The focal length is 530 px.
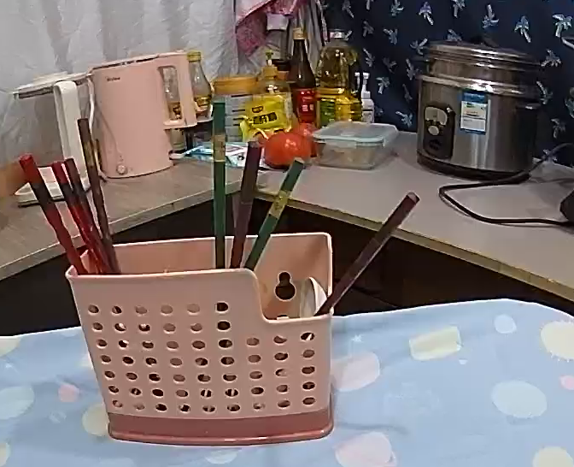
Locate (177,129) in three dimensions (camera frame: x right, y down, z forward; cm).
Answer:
(-22.8, -22.8, 110.6)

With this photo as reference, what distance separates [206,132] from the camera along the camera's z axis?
3.861 feet

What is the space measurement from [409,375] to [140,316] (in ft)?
0.769

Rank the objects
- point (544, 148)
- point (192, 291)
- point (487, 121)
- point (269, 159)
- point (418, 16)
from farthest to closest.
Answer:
point (418, 16) → point (544, 148) → point (269, 159) → point (487, 121) → point (192, 291)

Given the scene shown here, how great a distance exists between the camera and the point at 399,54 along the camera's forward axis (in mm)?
1365

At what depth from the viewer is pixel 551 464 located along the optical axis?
32.9cm

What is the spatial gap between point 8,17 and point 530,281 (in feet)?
3.290

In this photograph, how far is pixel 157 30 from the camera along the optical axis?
1168 millimetres

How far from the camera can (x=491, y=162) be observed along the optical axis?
3.152 feet

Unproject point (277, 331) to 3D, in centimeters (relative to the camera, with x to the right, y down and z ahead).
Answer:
(-0.7, 6.6, 35.7)

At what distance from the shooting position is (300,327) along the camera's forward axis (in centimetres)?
35.8

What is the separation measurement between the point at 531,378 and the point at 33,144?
93.6 cm

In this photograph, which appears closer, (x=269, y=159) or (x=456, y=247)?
(x=456, y=247)

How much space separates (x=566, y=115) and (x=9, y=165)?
1.199 m

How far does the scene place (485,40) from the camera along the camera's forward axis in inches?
38.98

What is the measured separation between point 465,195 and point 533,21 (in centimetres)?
51.7

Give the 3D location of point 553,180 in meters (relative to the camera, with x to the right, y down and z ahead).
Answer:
(0.561, -0.141, 1.033)

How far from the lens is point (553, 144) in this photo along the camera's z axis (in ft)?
3.774

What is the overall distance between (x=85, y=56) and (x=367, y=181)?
0.654 metres

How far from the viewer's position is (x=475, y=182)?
97.4 cm

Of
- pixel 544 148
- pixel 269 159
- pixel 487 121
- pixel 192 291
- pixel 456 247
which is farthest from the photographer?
pixel 544 148

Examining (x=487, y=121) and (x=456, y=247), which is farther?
(x=487, y=121)

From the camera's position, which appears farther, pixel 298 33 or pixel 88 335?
pixel 298 33
